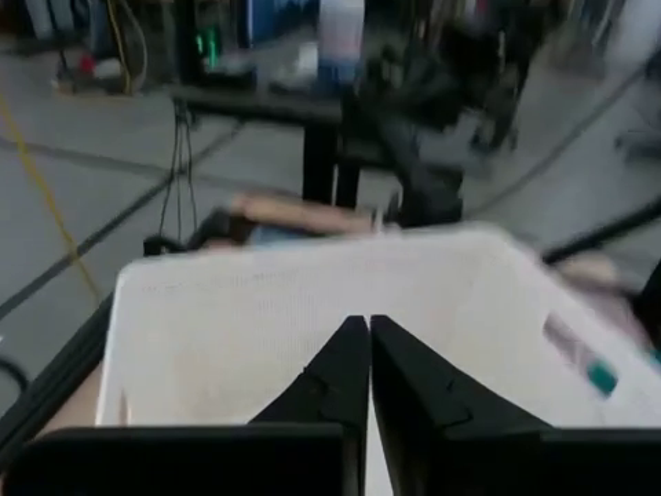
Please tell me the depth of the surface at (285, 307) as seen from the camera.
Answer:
44.6 centimeters
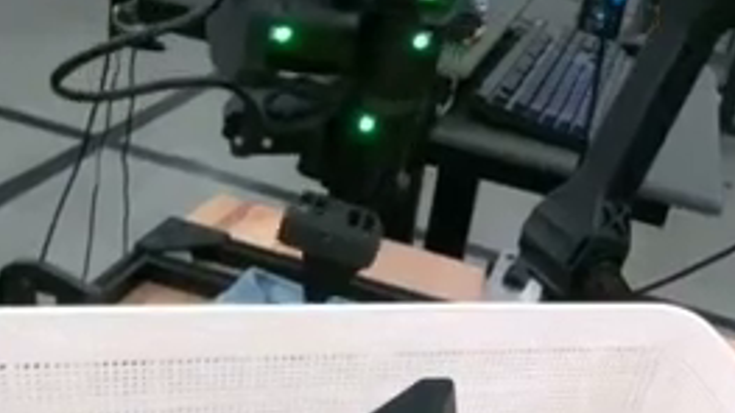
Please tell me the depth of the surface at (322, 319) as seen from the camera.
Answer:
44.9 centimeters
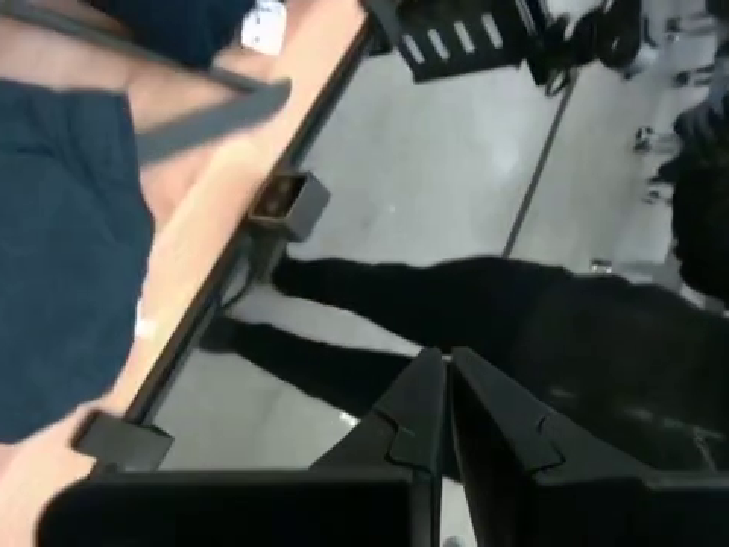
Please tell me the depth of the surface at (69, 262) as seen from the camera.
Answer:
24.8 centimeters
